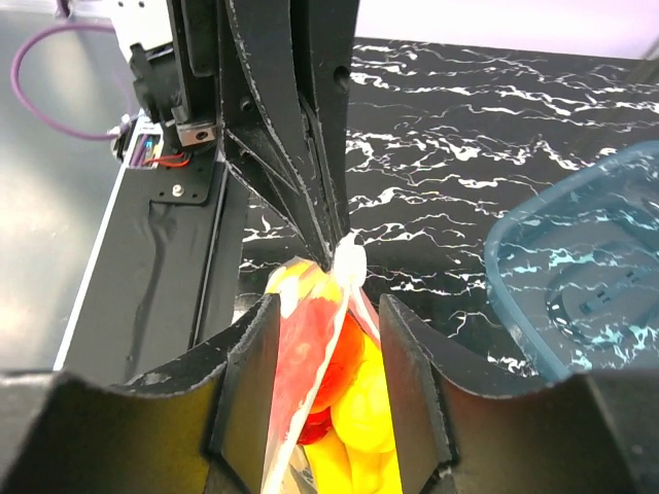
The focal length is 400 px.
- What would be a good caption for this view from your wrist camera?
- Black robotic grippers hold a clear bag of red and yellow items beside a translucent blue container.
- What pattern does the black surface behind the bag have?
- White marble-like veining
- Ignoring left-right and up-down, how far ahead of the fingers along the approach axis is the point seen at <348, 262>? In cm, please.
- Estimated 1.9 centimetres.
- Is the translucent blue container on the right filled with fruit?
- No, the blue container looks empty.
